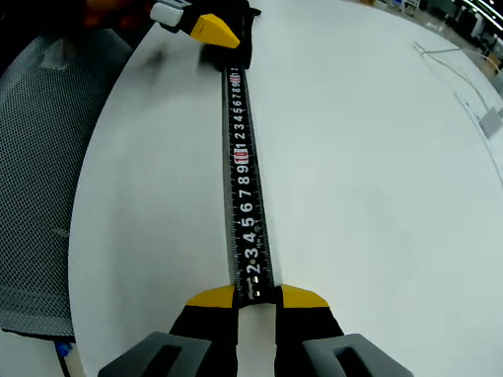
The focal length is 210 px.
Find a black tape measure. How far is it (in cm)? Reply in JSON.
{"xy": [253, 283], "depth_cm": 10.5}
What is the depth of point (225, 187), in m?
0.145
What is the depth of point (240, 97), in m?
0.179
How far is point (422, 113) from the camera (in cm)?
19.3
